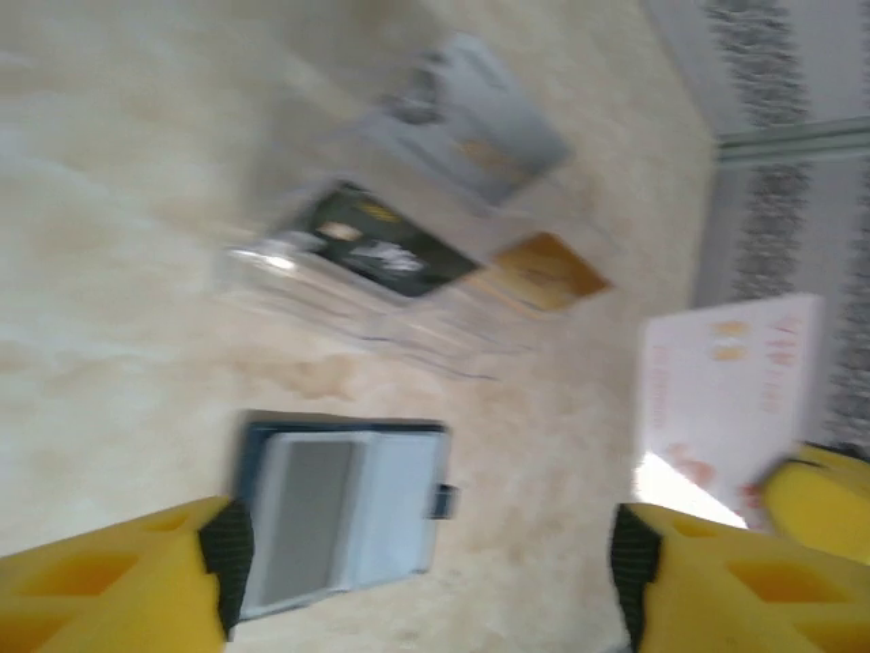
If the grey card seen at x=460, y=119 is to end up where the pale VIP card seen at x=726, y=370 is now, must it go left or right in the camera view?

Right.

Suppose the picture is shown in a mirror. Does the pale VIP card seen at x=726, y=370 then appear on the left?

Yes.

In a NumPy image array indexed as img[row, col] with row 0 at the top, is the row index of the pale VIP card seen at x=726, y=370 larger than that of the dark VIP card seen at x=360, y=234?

Yes.

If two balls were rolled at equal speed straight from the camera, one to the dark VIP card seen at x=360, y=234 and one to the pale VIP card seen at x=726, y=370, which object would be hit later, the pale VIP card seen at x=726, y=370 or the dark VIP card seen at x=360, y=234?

The dark VIP card.

